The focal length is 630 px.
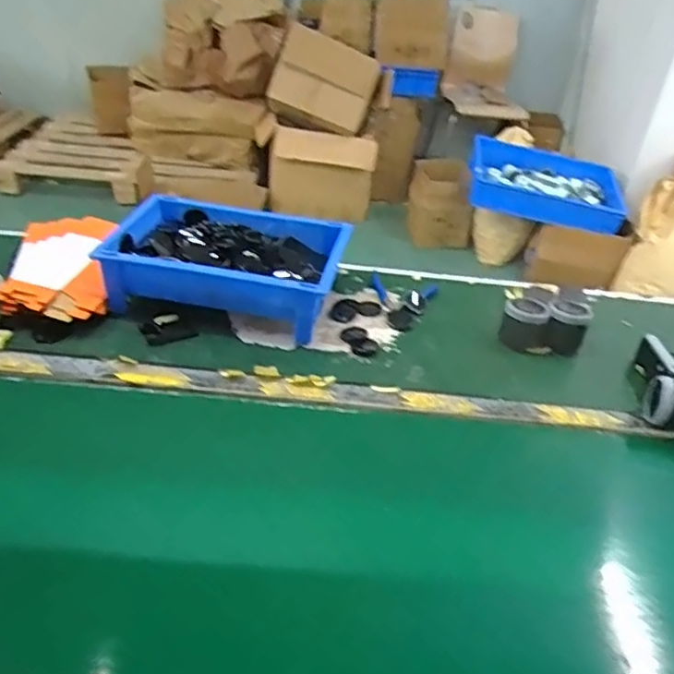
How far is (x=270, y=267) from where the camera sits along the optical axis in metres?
0.948

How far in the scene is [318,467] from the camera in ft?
2.513

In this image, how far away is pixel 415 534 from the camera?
77.0 centimetres

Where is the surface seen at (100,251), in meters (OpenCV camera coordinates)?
(-0.317, -0.113, 0.861)

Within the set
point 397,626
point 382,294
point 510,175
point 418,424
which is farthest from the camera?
point 510,175

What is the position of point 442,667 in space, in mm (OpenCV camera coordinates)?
(112, 350, 645)

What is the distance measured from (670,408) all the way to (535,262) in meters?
1.966

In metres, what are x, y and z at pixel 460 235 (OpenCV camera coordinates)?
(0.533, -0.432, 2.766)

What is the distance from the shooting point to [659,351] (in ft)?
2.659

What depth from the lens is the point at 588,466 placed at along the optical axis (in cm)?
76.3

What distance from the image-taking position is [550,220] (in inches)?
99.24

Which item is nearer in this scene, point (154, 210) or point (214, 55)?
point (154, 210)

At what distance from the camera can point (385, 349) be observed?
0.842 m

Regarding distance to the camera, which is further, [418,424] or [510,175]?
[510,175]

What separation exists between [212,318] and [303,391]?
196mm

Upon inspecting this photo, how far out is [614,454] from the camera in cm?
76.0

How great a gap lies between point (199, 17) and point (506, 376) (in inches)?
89.57

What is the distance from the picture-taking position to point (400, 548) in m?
0.772

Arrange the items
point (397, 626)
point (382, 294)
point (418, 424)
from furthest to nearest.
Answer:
point (382, 294), point (418, 424), point (397, 626)

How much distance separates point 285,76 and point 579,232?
4.190 feet

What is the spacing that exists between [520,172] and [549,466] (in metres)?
2.076

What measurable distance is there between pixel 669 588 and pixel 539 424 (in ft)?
0.804

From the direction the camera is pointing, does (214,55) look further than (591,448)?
Yes
